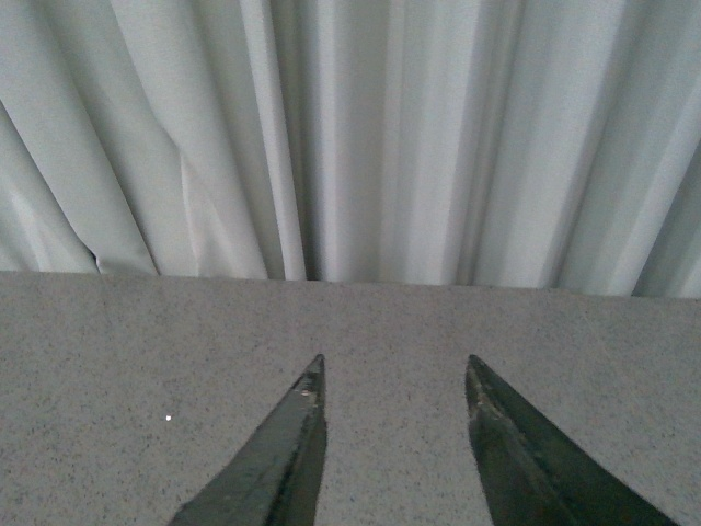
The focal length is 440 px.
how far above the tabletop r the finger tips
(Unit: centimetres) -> The tips are 26.6 cm up.
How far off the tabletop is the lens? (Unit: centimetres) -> The camera is at 33.9 cm.
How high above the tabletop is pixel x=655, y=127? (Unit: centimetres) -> Its height is 21.0 cm.
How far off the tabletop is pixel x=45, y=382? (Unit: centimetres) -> It's 0.0 cm up.
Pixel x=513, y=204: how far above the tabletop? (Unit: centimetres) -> Its height is 10.6 cm.
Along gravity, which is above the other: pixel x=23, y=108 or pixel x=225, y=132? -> Pixel x=23, y=108 is higher.
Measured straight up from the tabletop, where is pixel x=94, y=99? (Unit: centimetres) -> It's 23.3 cm up.
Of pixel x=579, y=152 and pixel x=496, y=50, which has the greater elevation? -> Pixel x=496, y=50 is higher.
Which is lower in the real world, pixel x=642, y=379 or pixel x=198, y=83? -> It's pixel x=642, y=379.
